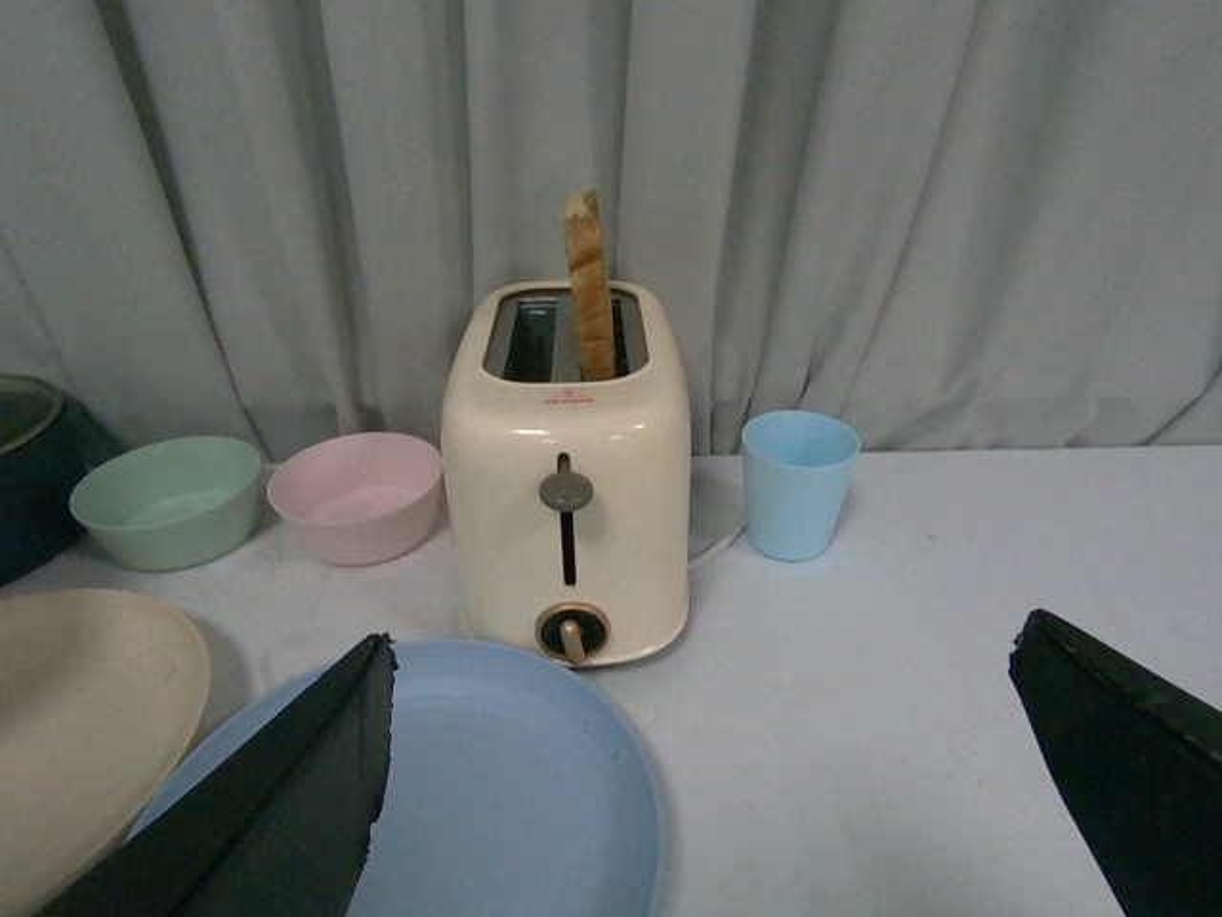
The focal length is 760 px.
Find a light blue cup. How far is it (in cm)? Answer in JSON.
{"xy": [799, 524], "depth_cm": 50.0}
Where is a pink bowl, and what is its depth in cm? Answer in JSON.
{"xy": [358, 495], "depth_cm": 58.2}
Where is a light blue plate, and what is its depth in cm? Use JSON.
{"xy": [524, 801], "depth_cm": 36.2}
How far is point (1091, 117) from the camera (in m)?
0.481
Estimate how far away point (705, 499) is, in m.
0.586
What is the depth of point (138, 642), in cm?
44.1
